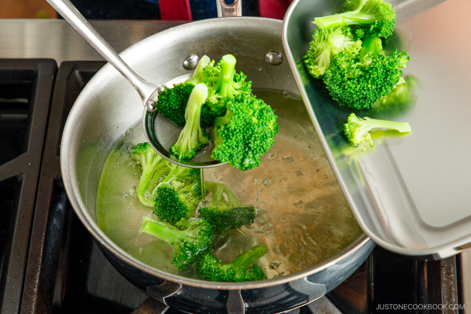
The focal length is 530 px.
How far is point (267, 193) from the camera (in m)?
0.474
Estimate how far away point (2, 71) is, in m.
0.493
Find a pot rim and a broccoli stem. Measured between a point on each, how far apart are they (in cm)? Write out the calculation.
Pot rim: at (124, 254), depth ≈ 34.9 cm
Broccoli stem: at (192, 125), depth ≈ 40.5 cm
Offset across the image ≈ 9.8 cm
Depth offset = 40.5 − 34.9 = 5.6 cm
Total distance = √(offset across the image² + depth offset²) = √(9.8² + 5.6²) = 11.3 cm
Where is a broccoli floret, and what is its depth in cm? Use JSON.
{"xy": [363, 75], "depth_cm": 40.2}
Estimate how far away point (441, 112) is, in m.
0.392
